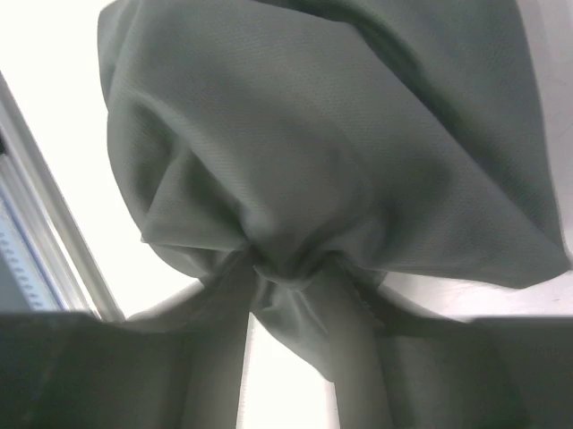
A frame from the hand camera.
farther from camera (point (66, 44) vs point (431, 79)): Point (66, 44)
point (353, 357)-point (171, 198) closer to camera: Point (353, 357)
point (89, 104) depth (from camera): 25.1 centimeters
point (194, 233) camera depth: 14.9 centimeters
